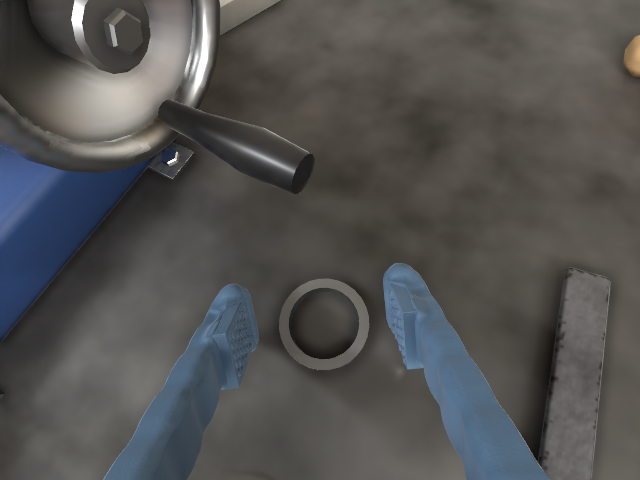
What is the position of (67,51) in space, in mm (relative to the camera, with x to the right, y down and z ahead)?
(-90, -67, 129)

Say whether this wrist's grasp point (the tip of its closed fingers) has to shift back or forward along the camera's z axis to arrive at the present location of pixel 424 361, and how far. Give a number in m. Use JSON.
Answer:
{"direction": "back", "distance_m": 0.048}

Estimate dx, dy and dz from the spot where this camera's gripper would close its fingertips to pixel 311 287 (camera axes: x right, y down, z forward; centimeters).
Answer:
(-0.4, -0.7, 1.8)

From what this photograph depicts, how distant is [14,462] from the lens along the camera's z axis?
0.593ft

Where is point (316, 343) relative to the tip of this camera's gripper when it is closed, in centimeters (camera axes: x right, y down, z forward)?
(-0.1, 2.2, 1.4)

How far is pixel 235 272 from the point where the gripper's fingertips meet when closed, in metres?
0.06

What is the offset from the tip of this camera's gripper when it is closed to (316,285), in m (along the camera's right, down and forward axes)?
(-0.002, -0.008, 0.018)

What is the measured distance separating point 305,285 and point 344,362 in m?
0.04

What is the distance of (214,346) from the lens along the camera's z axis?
0.14 meters

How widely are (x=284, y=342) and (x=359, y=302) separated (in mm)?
43

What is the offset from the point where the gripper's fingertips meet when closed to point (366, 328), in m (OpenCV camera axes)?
(0.024, 0.012, 0.007)

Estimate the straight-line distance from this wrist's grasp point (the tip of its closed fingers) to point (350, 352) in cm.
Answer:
2.8

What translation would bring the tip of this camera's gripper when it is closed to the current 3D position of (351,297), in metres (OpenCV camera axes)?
(0.017, -0.002, 0.014)

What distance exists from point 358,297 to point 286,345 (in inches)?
1.72

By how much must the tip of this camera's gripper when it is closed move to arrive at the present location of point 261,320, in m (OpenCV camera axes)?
(-0.031, 0.012, 0.022)

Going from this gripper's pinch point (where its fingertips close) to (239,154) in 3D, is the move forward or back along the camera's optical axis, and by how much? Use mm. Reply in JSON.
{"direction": "back", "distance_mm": 26}

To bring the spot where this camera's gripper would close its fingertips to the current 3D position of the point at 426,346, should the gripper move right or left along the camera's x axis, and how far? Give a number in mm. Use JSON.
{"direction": "right", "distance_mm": 35}

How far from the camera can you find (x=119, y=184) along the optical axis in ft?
0.73

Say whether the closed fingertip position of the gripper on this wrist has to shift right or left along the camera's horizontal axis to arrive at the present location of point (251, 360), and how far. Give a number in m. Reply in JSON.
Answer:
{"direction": "left", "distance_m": 0.035}

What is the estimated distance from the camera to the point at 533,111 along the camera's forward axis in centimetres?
22.9
